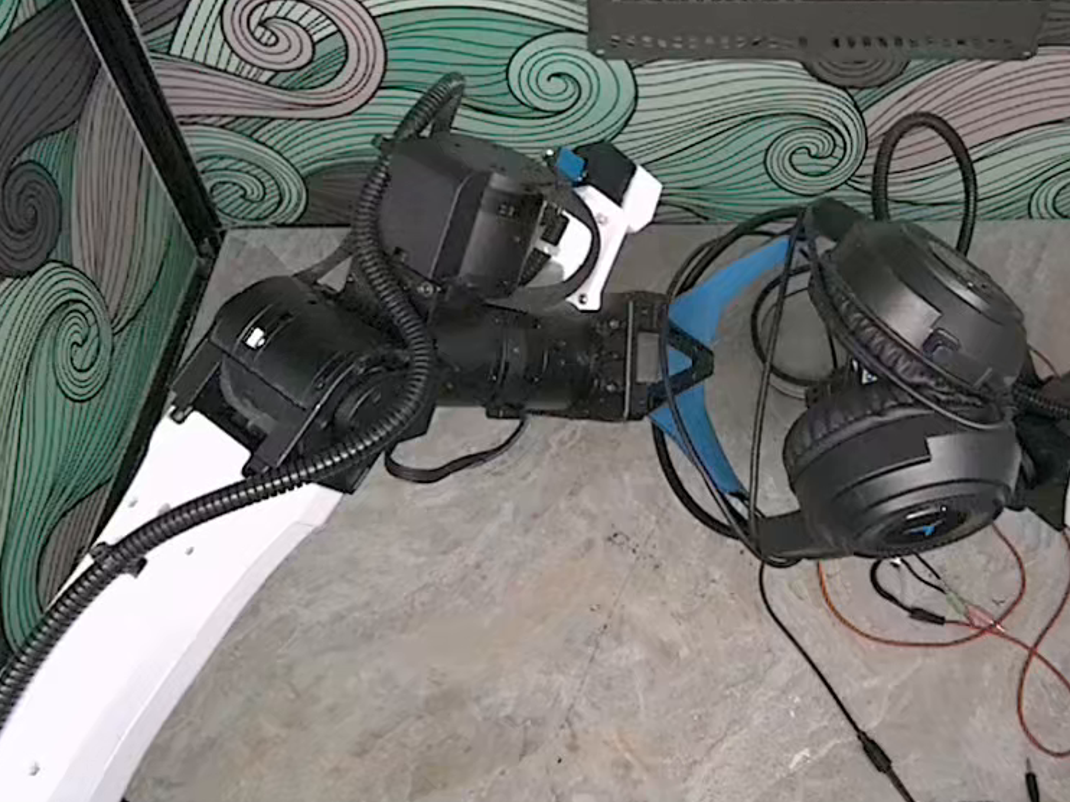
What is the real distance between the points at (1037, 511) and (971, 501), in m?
0.17
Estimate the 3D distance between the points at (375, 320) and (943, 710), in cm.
64.7
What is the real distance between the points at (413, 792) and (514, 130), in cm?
69.4
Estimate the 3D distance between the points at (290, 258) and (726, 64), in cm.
55.4
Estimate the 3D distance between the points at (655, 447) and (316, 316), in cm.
22.2
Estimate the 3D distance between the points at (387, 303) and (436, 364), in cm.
3.3
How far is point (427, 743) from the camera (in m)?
0.86
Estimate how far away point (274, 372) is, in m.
0.41
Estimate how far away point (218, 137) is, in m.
1.19
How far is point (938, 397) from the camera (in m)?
0.43
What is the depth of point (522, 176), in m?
0.46
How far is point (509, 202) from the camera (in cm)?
45.4
